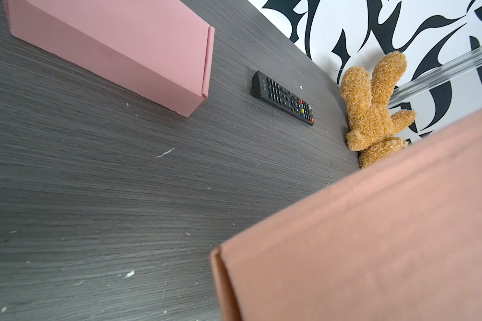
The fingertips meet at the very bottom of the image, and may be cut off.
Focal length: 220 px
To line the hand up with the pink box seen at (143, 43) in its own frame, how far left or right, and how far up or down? 108 mm to the left / 108 mm up
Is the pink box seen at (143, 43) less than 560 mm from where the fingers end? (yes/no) Yes
